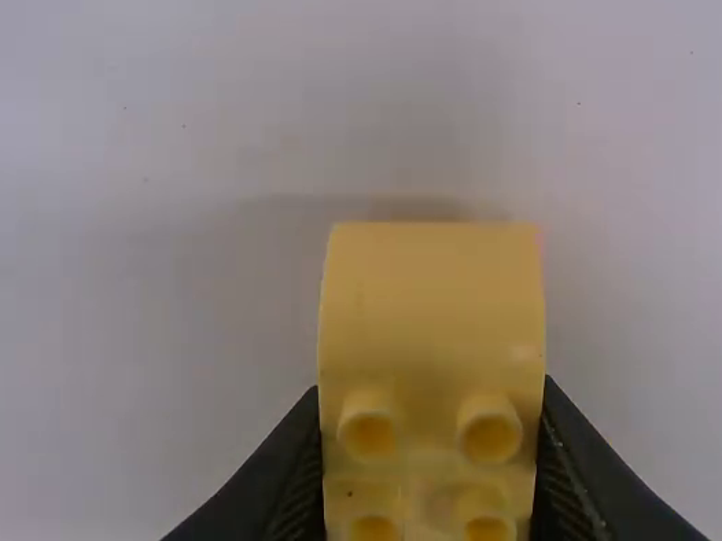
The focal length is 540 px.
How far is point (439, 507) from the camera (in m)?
0.077
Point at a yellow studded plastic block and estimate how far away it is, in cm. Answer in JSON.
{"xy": [431, 341], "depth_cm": 7.4}
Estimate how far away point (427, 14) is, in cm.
9.7
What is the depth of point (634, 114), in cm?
10.1
